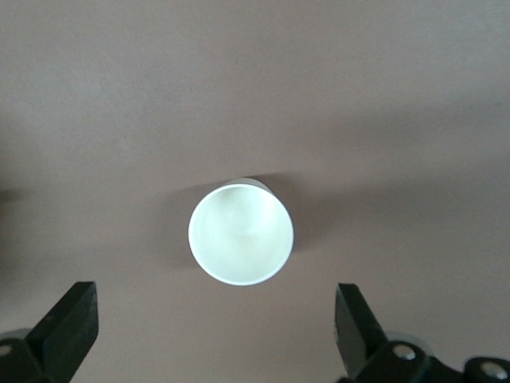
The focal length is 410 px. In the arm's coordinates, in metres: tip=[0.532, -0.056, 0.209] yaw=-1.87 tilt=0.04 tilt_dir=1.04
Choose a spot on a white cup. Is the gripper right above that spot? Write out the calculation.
White cup: at (241, 230)
Spot straight below the gripper: (239, 201)
Offset right in the image ≈ 0.002 m
Offset up in the image ≈ -0.027 m
Image right, in the arm's axes = (cos(yaw), sin(yaw)) = (cos(-1.87), sin(-1.87)) = (-0.295, -0.956)
Image up, in the arm's axes = (-sin(yaw), cos(yaw)) = (0.956, -0.295)
Move = offset right × image right + offset up × image up = 0.002 × (-0.295, -0.956) + (-0.027) × (0.956, -0.295) = (-0.026, 0.006) m
New position = tip + move = (0.532, -0.056) + (-0.026, 0.006) = (0.506, -0.050) m
Length of the move = √((-0.026)² + 0.006²) = 0.027 m
Lined up (within 0.02 m)? 0.027 ≥ 0.02, so no
